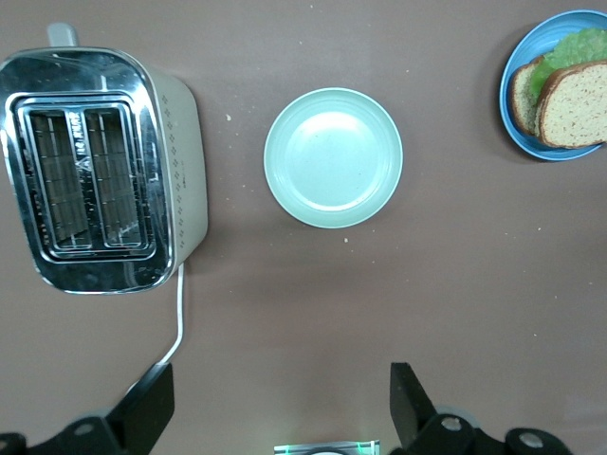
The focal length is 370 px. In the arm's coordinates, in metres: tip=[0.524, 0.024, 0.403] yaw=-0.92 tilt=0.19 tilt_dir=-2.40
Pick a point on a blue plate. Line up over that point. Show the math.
Blue plate: at (334, 146)
Going straight down, the gripper lands at: (294, 200)
Offset right in the picture ≈ 0.060 m
Offset up in the picture ≈ 0.077 m
Picture right, in the arm's axes = (cos(yaw), sin(yaw)) = (cos(-0.92), sin(-0.92)) = (0.606, -0.796)
Picture up, in the arm's axes = (-sin(yaw), cos(yaw)) = (0.796, 0.606)
Move = offset right × picture right + offset up × picture up = 0.060 × (0.606, -0.796) + 0.077 × (0.796, 0.606) = (0.098, -0.001) m
Target = tip + move = (0.524, 0.024) + (0.098, -0.001) = (0.622, 0.023) m
Length of the move = √(0.098² + (-0.001)²) = 0.098 m
Lined up already (within 0.02 m)? 0.098 ≥ 0.02, so no
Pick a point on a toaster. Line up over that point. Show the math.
Toaster: at (100, 128)
Going straight down, the gripper lands at: (294, 200)
Offset right in the picture ≈ -0.195 m
Offset up in the picture ≈ 0.108 m
Picture right, in the arm's axes = (cos(yaw), sin(yaw)) = (cos(-0.92), sin(-0.92)) = (0.606, -0.796)
Picture up, in the arm's axes = (-sin(yaw), cos(yaw)) = (0.796, 0.606)
Move = offset right × picture right + offset up × picture up = -0.195 × (0.606, -0.796) + 0.108 × (0.796, 0.606) = (-0.032, 0.221) m
Target = tip + move = (0.524, 0.024) + (-0.032, 0.221) = (0.492, 0.245) m
Length of the move = √((-0.032)² + 0.221²) = 0.223 m
Lined up already (within 0.02 m)? 0.223 ≥ 0.02, so no
